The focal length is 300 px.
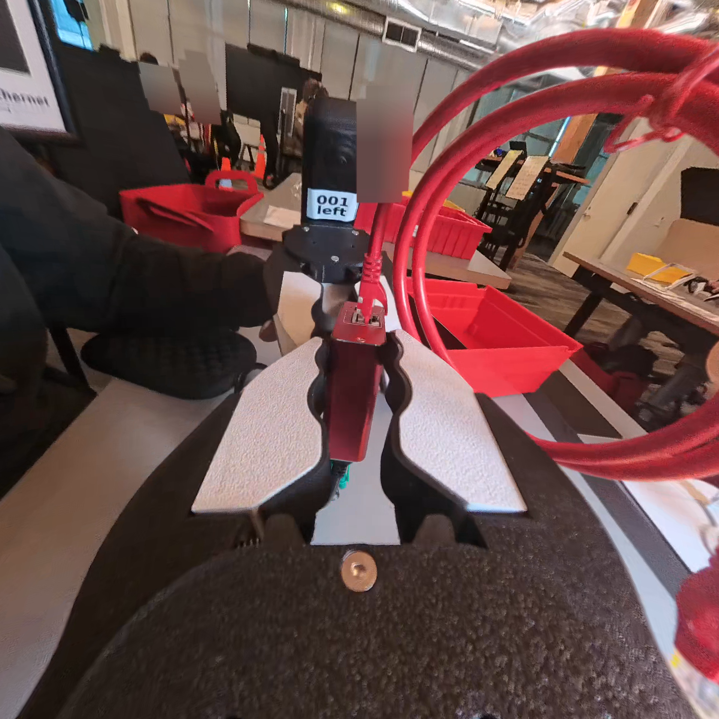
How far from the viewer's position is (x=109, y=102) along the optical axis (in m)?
0.799

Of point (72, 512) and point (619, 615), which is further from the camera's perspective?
point (72, 512)

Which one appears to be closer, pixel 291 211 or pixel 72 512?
pixel 72 512

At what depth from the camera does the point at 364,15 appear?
4796 millimetres

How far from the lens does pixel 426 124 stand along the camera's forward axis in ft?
0.343

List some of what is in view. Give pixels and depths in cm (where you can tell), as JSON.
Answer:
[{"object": "red switch", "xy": [352, 393], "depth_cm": 12.9}, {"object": "red bin", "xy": [501, 342]}]

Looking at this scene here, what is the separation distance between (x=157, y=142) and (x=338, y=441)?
1.237 meters

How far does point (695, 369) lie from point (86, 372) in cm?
233.6

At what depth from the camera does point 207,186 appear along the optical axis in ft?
3.362

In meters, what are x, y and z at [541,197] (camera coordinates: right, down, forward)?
(1.794, -1.595, 2.970)

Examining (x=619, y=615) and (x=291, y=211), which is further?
(x=291, y=211)

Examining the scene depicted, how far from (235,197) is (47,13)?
575 mm

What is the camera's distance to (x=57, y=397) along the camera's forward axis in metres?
0.281

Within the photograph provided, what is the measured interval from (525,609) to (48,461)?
347 millimetres

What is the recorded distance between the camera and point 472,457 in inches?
2.90

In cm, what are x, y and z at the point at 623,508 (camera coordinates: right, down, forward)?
(30.5, 17.2, 34.9)

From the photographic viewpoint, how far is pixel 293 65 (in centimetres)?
445.7

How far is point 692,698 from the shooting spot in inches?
8.63
